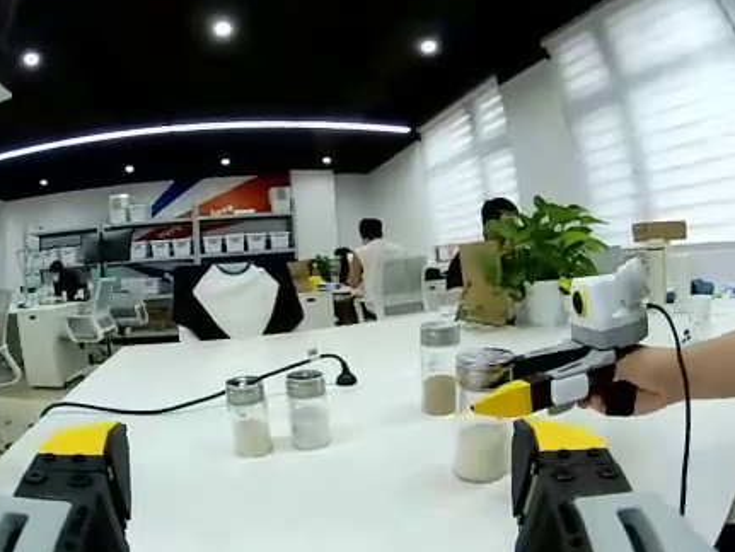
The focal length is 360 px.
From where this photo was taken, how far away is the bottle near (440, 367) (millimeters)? 455 mm
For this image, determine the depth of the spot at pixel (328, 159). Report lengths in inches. 209.6 in
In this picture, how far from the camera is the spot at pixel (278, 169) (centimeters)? 521.7 cm
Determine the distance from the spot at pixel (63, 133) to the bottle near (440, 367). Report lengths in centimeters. 472.6 cm
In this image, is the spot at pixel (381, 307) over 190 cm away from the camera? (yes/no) yes
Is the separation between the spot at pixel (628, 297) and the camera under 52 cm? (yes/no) yes
